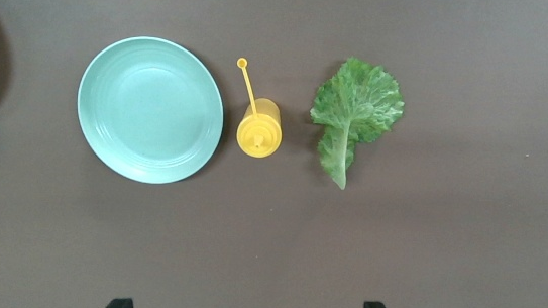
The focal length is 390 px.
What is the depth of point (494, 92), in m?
0.537
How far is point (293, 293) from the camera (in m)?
0.631
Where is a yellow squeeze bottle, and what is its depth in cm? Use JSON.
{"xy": [258, 130], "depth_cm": 40.6}
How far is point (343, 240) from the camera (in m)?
0.604
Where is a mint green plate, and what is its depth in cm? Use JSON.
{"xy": [150, 113], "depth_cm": 54.9}
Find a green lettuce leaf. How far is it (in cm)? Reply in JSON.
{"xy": [359, 103], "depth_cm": 52.8}
